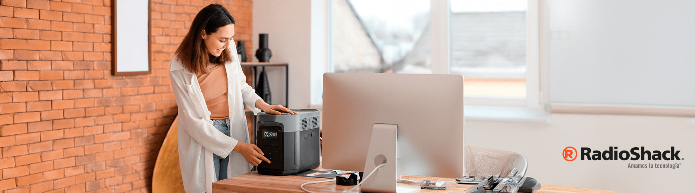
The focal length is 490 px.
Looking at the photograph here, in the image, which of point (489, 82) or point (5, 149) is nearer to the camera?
point (5, 149)

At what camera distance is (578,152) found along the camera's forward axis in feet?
11.1

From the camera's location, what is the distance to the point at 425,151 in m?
1.72

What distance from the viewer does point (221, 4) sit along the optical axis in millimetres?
4035

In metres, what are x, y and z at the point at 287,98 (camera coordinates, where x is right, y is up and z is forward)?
(-0.53, -0.02, 4.36)

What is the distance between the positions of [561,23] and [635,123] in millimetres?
803

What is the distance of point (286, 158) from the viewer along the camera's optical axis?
81.2 inches

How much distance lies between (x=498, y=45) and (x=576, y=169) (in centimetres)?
104

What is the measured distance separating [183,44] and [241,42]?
1909 millimetres

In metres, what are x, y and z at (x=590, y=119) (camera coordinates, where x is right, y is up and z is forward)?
(1.63, -0.15, 3.32)

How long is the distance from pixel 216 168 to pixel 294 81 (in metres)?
2.07

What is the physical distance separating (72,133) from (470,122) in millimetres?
2685

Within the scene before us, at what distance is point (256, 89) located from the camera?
4246mm

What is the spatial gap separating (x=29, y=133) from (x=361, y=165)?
2064 millimetres

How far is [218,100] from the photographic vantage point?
2.30m

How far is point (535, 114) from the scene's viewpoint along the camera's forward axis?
140 inches

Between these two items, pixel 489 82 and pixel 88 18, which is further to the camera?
pixel 489 82

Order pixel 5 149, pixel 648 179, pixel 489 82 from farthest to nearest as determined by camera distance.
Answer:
pixel 489 82 → pixel 648 179 → pixel 5 149

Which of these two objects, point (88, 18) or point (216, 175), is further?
point (88, 18)

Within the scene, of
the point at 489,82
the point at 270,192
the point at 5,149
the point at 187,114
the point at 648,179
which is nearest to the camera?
the point at 270,192

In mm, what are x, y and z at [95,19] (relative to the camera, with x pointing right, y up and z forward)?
(-1558, 474, 3051)

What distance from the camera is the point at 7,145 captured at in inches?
105

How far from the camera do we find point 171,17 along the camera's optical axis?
11.8ft
